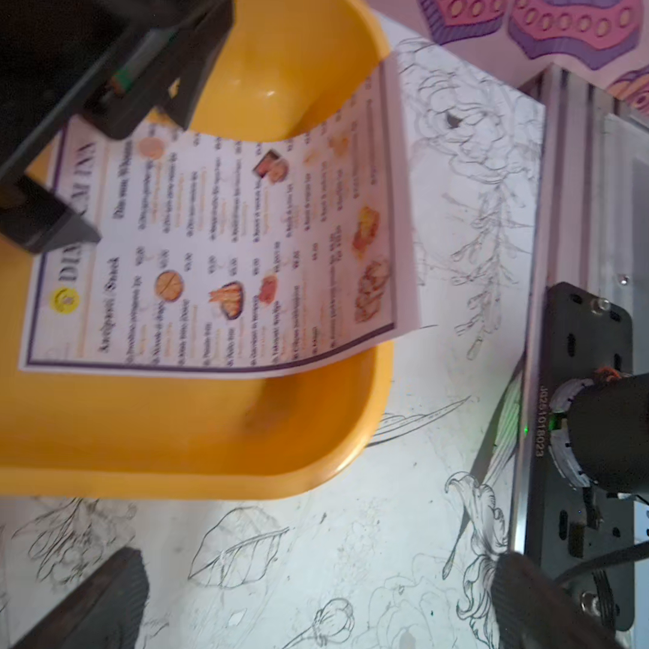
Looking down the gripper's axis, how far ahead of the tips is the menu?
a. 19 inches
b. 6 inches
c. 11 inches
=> b
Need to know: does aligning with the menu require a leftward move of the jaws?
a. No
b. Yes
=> b
